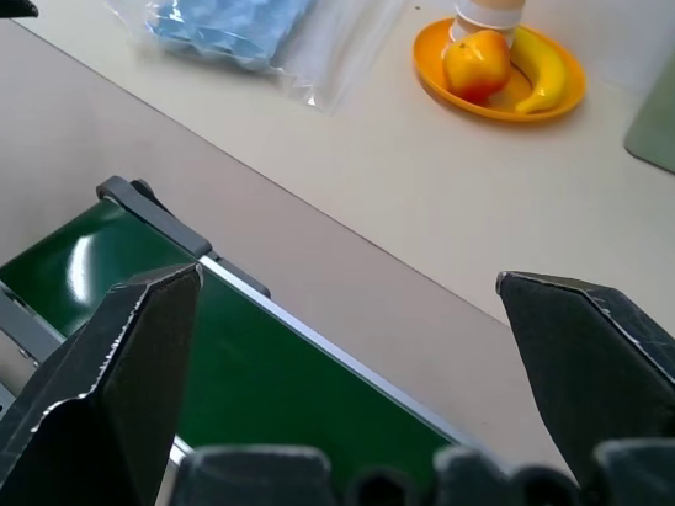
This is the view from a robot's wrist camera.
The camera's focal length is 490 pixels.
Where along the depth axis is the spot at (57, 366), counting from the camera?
0.060 m
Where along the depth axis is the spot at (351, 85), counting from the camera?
0.536 m
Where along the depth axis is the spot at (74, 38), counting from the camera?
0.534 m
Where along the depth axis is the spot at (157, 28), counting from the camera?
0.513 m
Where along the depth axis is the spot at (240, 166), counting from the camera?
0.440 m
